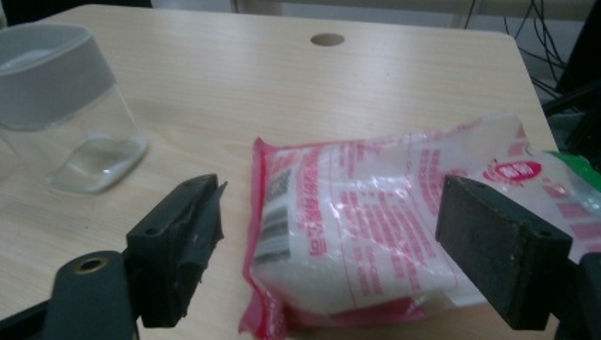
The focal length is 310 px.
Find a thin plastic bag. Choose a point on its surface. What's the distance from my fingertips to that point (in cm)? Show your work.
Where the fingertips would meet: pixel (324, 187), depth ≈ 11.2 cm
Thin plastic bag: pixel (349, 267), depth ≈ 14.0 cm
Ahead = object depth − fingertip depth = 14.0 − 11.2 = 2.8 cm
Right of the fingertips ≈ 1.4 cm
Down from the fingertips ≈ 3.8 cm
Straight-line distance = √(ahead² + right² + down²) = √(2.8² + 1.4² + 3.8²) = 4.9 cm
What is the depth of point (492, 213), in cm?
7.5
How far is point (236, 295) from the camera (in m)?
0.184
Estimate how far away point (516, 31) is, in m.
1.426
